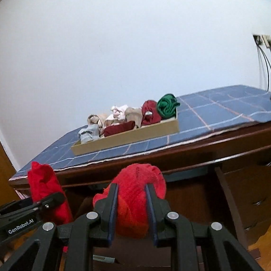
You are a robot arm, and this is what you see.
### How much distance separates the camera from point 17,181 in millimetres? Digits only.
432

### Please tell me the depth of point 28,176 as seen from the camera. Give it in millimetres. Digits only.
169

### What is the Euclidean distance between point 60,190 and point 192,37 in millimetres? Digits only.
838

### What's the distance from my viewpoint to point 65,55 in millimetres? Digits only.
740

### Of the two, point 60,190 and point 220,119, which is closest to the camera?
point 60,190

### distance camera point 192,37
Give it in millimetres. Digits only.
601

